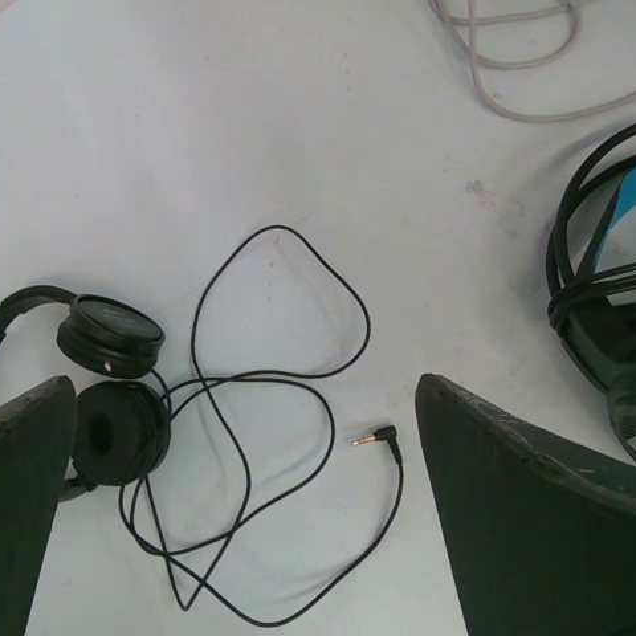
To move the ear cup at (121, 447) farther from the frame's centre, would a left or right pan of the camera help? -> right
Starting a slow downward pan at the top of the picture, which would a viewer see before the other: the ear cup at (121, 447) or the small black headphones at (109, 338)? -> the small black headphones
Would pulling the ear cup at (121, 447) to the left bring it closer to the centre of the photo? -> no
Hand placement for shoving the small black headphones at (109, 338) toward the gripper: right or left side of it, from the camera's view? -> left
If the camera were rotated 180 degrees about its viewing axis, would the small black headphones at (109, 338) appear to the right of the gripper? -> yes
